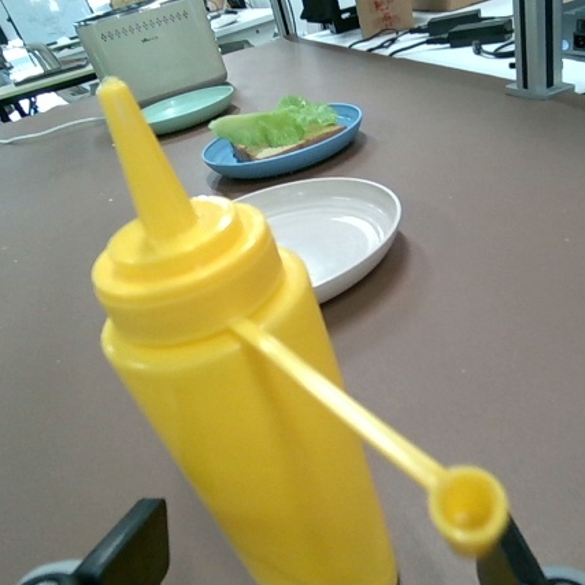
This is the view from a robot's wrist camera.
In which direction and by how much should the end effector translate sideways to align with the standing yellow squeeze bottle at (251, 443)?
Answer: left by 14 mm
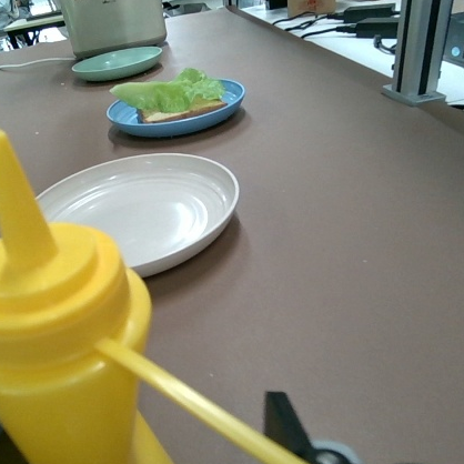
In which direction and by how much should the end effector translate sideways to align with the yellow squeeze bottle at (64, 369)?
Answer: left by 16 mm
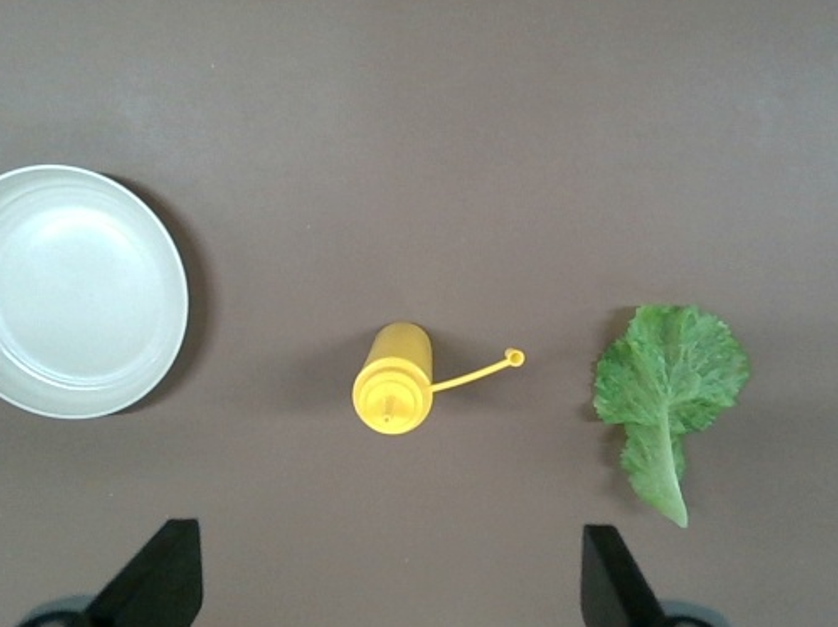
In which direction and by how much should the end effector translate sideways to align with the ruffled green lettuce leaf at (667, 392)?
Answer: right by 190 mm
